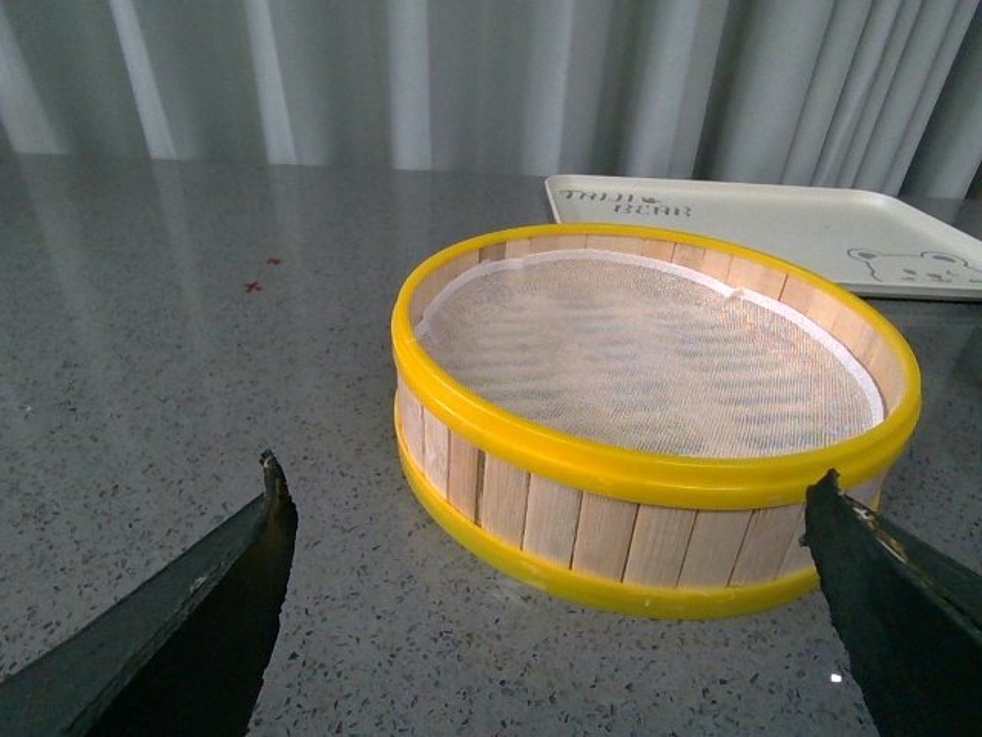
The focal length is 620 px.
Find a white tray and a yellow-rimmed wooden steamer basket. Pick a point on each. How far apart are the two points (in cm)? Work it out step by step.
White tray: at (867, 241), depth ≈ 57.4 cm
Yellow-rimmed wooden steamer basket: at (619, 528), depth ≈ 19.1 cm
Difference in the image plane ≈ 36.2 cm
Depth difference = 57.4 − 19.1 = 38.3 cm
Straight-line distance = √(difference in the image plane² + depth difference²) = √(36.2² + 38.3²) = 52.7 cm
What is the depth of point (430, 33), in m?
0.631
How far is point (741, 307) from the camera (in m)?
0.338
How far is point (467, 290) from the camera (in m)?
0.325
